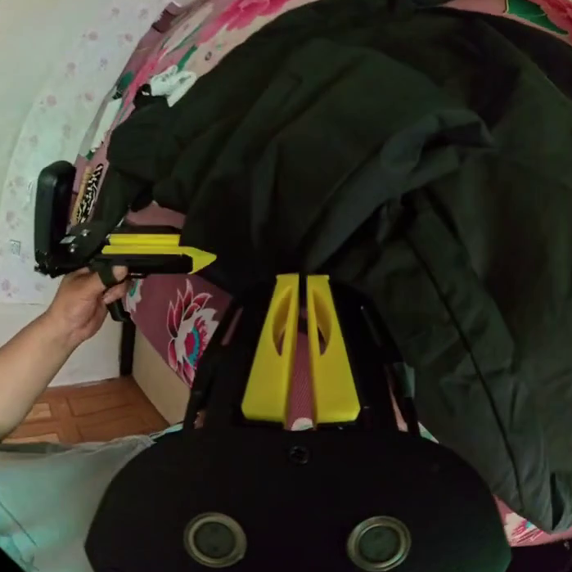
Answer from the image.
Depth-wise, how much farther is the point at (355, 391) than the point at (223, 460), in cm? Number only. 2.0
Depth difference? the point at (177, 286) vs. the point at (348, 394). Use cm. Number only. 32.4
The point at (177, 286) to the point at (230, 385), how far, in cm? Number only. 36.6
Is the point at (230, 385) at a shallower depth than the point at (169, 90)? yes
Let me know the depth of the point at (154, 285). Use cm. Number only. 43.7
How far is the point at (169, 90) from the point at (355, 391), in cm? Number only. 71.3
